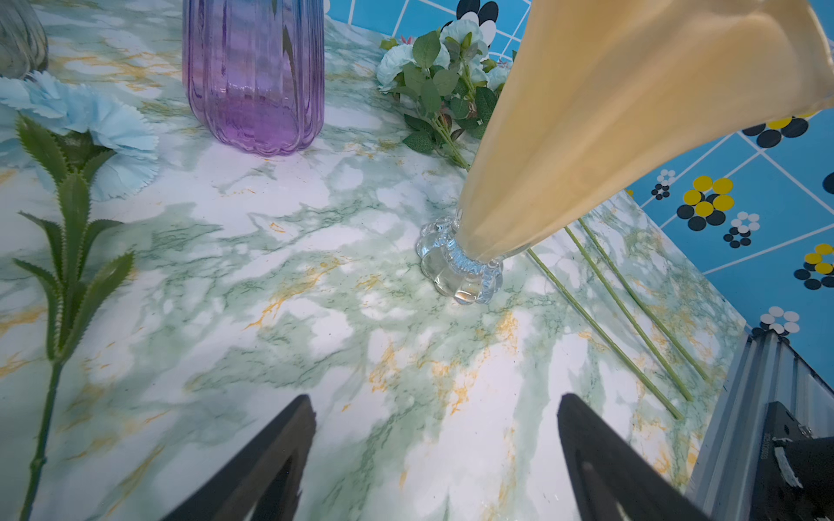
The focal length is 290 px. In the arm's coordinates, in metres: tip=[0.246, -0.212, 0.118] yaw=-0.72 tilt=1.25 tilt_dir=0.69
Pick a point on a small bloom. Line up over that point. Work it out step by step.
Small bloom: at (134, 167)
Where the gripper would land: (352, 461)
Error right in the image ≈ -0.176 m
Error up in the image ≈ 0.142 m
Image right, in the arm's axes = (cos(yaw), sin(yaw)) = (cos(-0.72), sin(-0.72)) = (0.752, -0.659)
Image up, in the arm's axes = (-sin(yaw), cos(yaw)) = (0.659, 0.752)
Move = error right · image right + error up · image up = -0.176 · (0.752, -0.659) + 0.142 · (0.659, 0.752) = (-0.039, 0.223) m
Goal = tip + move = (0.246, -0.212) + (-0.039, 0.223) = (0.207, 0.011) m
Distance to move = √((-0.039)² + 0.223²) = 0.226 m
Already lined up (within 0.02 m)? 0.226 ≥ 0.02, so no
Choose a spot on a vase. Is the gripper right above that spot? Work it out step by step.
Vase: at (253, 44)
Where the gripper would land: (352, 461)
Error right in the image ≈ -0.133 m
Error up in the image ≈ 0.218 m
Image right, in the arm's axes = (cos(yaw), sin(yaw)) = (cos(-0.72), sin(-0.72)) = (0.752, -0.659)
Image up, in the arm's axes = (-sin(yaw), cos(yaw)) = (0.659, 0.752)
Move = error right · image right + error up · image up = -0.133 · (0.752, -0.659) + 0.218 · (0.659, 0.752) = (0.044, 0.252) m
Goal = tip + move = (0.246, -0.212) + (0.044, 0.252) = (0.290, 0.040) m
Distance to move = √(0.044² + 0.252²) = 0.256 m
Lined up (within 0.02 m)? 0.256 ≥ 0.02, so no
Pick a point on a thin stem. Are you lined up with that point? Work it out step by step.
Thin stem: at (618, 274)
Where the gripper would land: (352, 461)
Error right in the image ≈ 0.334 m
Error up in the image ≈ 0.220 m
Image right, in the arm's axes = (cos(yaw), sin(yaw)) = (cos(-0.72), sin(-0.72)) = (0.752, -0.659)
Image up, in the arm's axes = (-sin(yaw), cos(yaw)) = (0.659, 0.752)
Move = error right · image right + error up · image up = 0.334 · (0.752, -0.659) + 0.220 · (0.659, 0.752) = (0.396, -0.055) m
Goal = tip + move = (0.246, -0.212) + (0.396, -0.055) = (0.642, -0.267) m
Distance to move = √(0.396² + (-0.055)²) = 0.400 m
Lined up (within 0.02 m)? 0.400 ≥ 0.02, so no
